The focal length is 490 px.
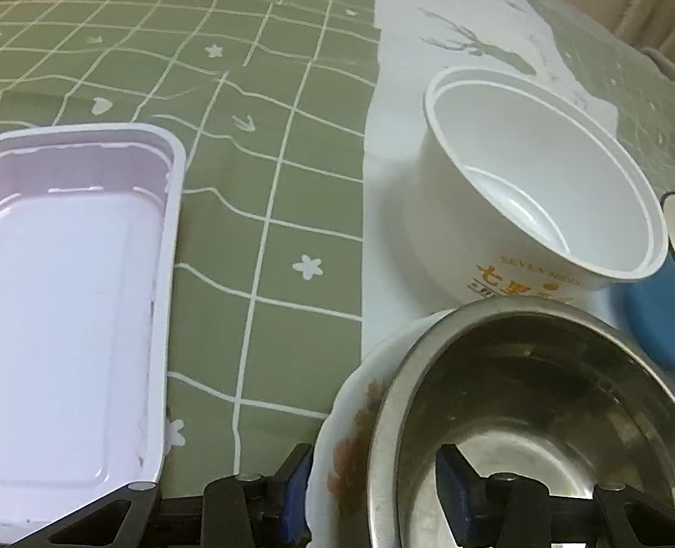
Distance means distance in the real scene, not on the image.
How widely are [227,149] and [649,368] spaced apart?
0.235 metres

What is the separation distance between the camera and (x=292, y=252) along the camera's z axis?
23.1 centimetres

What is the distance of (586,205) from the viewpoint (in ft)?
0.900

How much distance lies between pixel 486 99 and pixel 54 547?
0.283 meters

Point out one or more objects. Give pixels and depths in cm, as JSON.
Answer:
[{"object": "empty pale pink rectangular tray", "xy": [28, 325], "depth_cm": 16.8}, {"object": "green checked tablecloth", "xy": [112, 39], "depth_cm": 31.4}]

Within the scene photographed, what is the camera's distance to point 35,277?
7.13 inches

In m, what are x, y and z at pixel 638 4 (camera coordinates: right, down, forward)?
(1.224, -1.203, 1.542)

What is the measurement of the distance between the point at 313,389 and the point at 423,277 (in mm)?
90

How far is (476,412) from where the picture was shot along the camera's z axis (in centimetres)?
18.2

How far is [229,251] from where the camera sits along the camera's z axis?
219mm

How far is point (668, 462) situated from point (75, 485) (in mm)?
230

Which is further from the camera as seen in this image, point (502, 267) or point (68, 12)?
point (68, 12)

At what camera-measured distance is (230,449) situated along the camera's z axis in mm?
161

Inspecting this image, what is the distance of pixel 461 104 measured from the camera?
25.5 centimetres

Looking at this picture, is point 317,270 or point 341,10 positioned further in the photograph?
point 341,10

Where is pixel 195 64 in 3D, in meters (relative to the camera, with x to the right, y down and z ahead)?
(-0.101, -0.150, 0.311)

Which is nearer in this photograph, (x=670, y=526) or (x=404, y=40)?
(x=670, y=526)

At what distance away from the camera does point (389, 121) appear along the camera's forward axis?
327 millimetres
